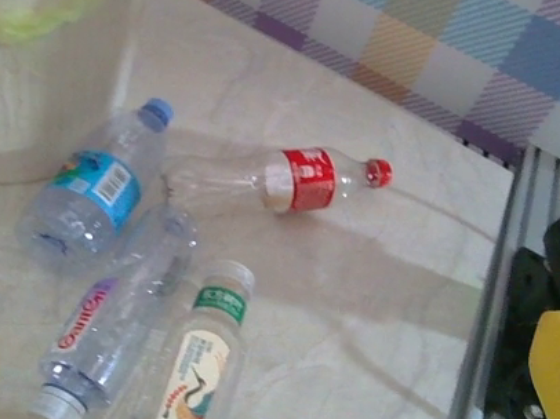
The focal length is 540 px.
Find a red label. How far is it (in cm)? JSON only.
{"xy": [311, 164], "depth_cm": 51.4}
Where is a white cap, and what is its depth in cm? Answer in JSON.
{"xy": [57, 405], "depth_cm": 33.0}
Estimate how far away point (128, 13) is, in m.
0.42
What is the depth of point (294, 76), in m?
0.72
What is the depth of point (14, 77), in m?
0.39
